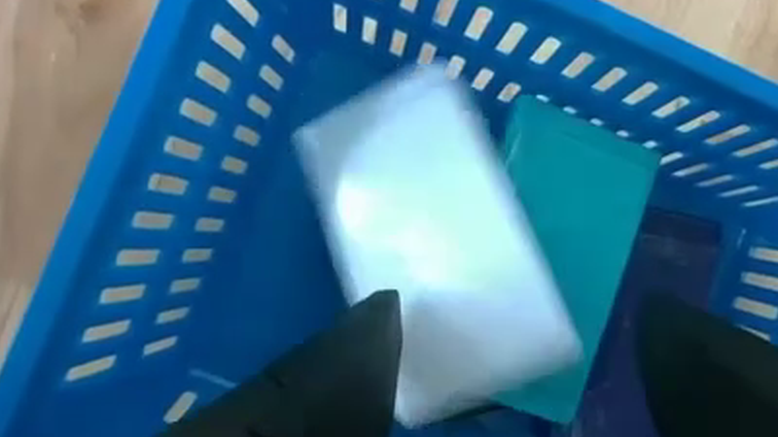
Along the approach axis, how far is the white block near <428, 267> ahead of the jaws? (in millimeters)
11 millimeters ahead.
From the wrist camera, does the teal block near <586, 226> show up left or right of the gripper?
Right, as far as I can tell.
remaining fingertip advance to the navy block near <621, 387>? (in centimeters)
That'd be 3.0 centimeters.
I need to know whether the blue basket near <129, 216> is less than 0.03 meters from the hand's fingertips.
No
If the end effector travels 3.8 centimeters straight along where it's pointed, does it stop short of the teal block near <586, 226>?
No
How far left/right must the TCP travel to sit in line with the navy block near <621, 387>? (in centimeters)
That's 2.7 centimeters to the right.
